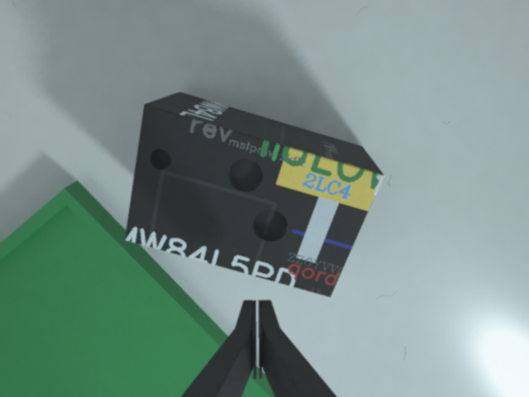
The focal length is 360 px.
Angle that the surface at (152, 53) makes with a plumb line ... 90 degrees
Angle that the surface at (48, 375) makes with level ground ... 0 degrees
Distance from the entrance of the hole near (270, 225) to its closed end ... 0.2 inches
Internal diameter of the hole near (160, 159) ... 0.4 inches
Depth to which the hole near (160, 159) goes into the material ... 0.2 inches
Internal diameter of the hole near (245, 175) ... 0.6 inches
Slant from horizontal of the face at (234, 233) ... 0 degrees
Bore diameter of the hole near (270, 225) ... 0.6 inches
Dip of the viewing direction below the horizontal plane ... 67 degrees
